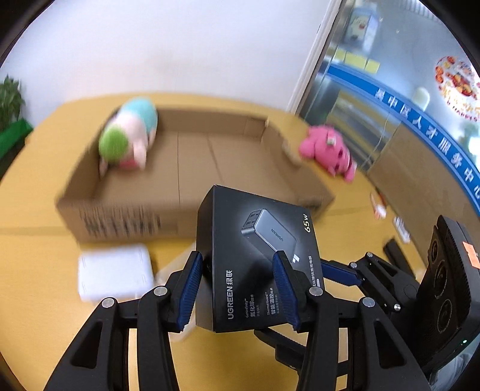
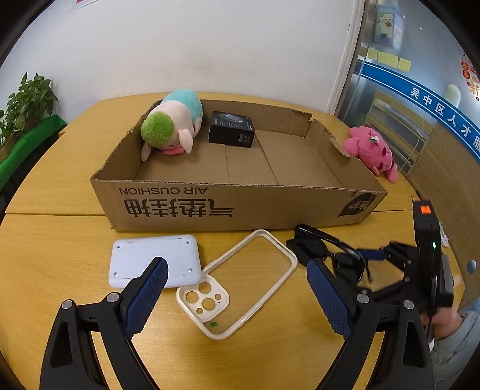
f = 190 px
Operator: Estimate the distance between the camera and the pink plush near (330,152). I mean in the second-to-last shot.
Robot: ~0.527 m
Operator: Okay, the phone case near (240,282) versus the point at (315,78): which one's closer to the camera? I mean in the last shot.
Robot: the phone case near (240,282)
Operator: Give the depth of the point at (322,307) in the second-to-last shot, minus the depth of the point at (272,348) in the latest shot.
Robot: -0.089 m
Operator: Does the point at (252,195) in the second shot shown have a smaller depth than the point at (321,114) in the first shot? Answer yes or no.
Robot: yes
